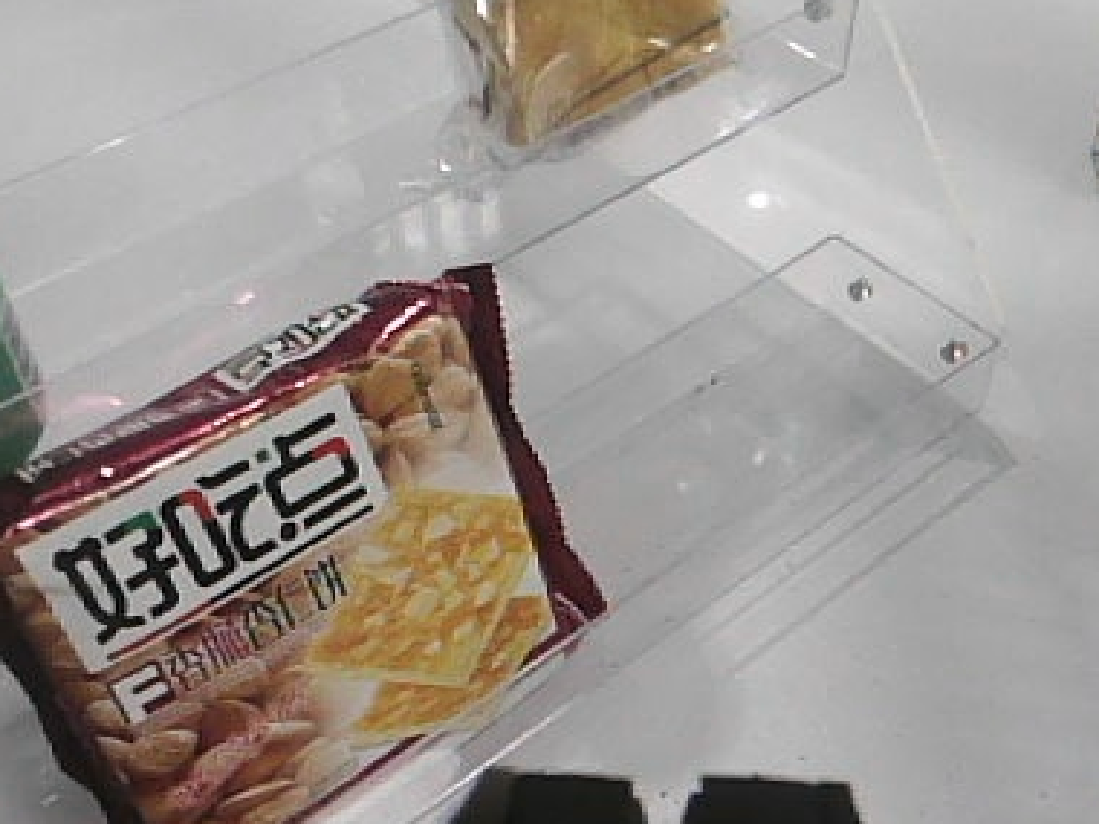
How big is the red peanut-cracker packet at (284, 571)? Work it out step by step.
Real size: about 13.4 cm
Edge pixels: (41, 719), (519, 430)
Size in pixels = sqrt((519 - 41)^2 + (719 - 430)^2) = 559 px
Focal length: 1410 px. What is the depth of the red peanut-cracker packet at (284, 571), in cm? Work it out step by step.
Depth = focal length * real size / size in pixels = 1410 * 13.4 / 559 = 33.8 cm
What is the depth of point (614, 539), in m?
0.461
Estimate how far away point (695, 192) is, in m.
0.581
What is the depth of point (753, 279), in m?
0.545
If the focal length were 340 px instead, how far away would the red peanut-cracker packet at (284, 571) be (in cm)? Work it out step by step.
Depth = focal length * real size / size in pixels = 340 * 13.4 / 559 = 8.2 cm
